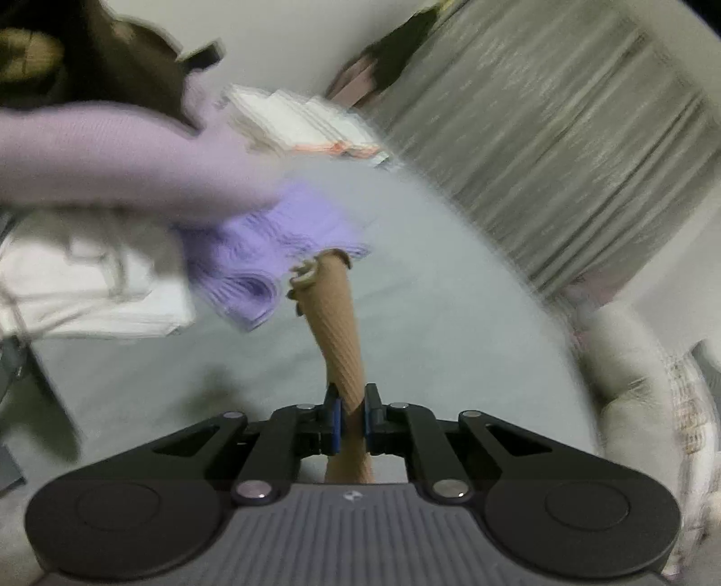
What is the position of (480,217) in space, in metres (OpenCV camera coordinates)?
(0.886, -0.649, 2.164)

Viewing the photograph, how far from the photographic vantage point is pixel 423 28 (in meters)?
1.599

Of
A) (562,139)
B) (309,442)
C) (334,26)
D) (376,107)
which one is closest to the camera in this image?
(309,442)

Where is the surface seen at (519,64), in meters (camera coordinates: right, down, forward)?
(1.146, -1.693, 1.624)

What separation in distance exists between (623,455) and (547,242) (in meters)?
1.837

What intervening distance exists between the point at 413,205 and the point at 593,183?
5.989 feet

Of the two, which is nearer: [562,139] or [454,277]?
[454,277]

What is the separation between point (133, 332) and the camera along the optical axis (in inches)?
7.57

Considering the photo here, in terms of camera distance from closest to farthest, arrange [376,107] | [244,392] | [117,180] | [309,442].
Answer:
[309,442]
[117,180]
[244,392]
[376,107]

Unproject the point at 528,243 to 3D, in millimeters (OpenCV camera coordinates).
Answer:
(1233, -477, 2101)

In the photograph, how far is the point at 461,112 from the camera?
1.931 m

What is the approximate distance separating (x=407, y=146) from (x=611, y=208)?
154.6 cm

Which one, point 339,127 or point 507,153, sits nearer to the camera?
point 339,127

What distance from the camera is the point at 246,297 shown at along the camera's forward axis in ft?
0.913

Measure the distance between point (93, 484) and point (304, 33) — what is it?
2030 millimetres

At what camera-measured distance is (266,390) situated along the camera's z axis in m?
0.236

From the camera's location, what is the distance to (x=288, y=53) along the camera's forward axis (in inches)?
56.04

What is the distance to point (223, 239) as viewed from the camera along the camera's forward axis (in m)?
0.291

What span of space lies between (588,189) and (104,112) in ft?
8.254

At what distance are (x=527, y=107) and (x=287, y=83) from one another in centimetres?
157.7

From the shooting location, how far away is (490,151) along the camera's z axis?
1965 millimetres

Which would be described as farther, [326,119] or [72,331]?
[326,119]

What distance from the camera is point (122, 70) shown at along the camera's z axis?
0.491 feet
